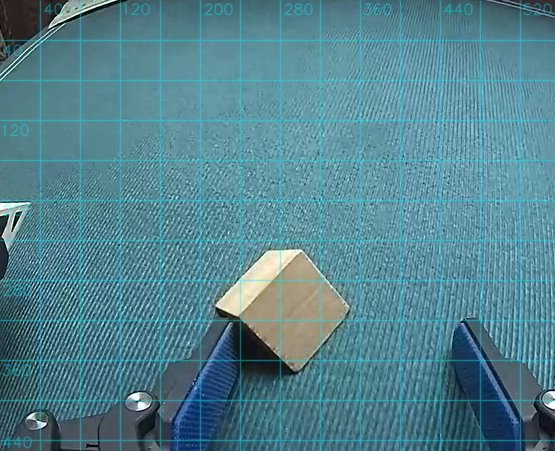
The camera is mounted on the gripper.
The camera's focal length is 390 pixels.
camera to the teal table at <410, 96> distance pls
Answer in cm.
19.3
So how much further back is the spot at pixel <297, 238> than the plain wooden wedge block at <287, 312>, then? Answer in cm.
3.1
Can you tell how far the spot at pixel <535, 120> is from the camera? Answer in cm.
17.2
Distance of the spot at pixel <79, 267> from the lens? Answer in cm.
15.4
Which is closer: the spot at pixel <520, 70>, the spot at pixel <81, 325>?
spot at pixel <81, 325>
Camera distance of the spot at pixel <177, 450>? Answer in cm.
6.9
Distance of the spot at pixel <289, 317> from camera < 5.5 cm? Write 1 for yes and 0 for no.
0
